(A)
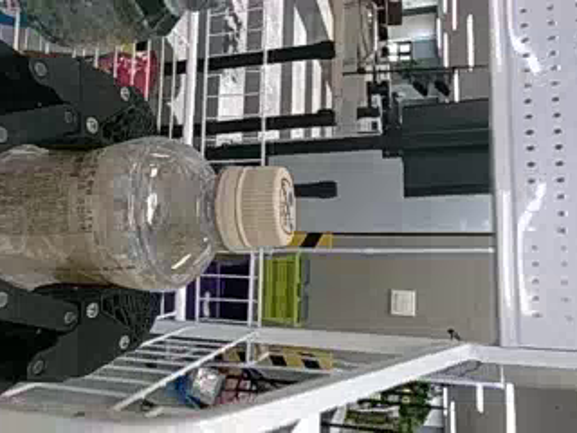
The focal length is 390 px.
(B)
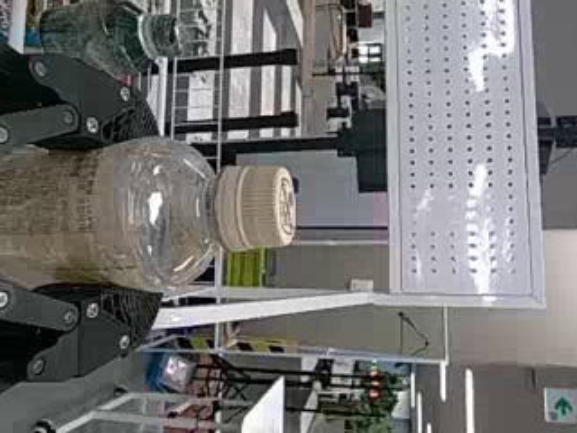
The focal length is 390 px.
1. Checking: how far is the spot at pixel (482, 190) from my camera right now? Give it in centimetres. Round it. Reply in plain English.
Somewhere near 50 cm.
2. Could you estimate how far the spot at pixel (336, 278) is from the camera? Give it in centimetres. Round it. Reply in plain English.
It's about 219 cm away.
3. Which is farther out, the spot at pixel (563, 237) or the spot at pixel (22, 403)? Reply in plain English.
I think the spot at pixel (563, 237).
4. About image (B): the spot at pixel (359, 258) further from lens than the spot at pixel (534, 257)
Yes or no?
yes
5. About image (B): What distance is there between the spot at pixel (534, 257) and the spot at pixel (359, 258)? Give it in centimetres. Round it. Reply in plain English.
Looks like 170 cm.
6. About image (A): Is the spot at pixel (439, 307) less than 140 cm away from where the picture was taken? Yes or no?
no
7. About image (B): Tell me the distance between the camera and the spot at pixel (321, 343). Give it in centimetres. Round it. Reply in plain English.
I'd estimate 216 cm.
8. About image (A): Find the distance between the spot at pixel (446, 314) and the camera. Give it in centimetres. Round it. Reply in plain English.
The depth is 190 cm.
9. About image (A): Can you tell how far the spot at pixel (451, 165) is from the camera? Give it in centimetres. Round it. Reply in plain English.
131 cm, roughly.
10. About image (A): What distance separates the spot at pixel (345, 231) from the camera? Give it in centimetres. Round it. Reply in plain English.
I'd estimate 214 cm.
